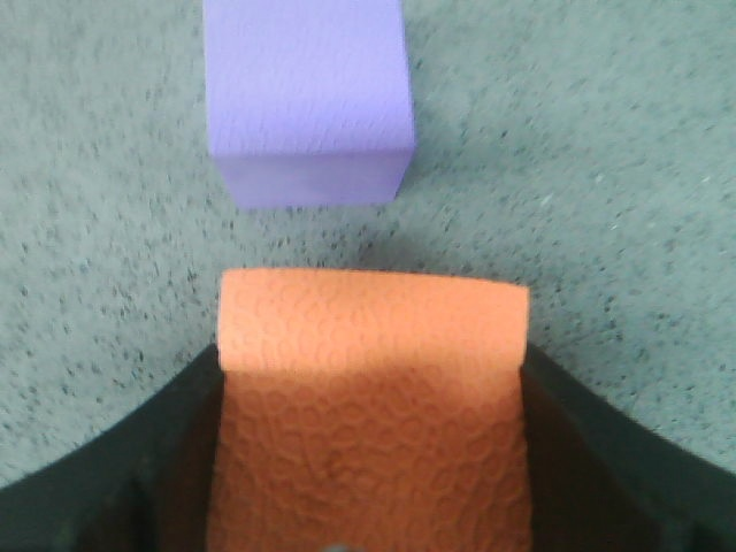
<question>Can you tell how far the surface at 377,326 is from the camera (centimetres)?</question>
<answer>9.6 cm</answer>
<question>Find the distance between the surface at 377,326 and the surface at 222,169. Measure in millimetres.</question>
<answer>87 mm</answer>
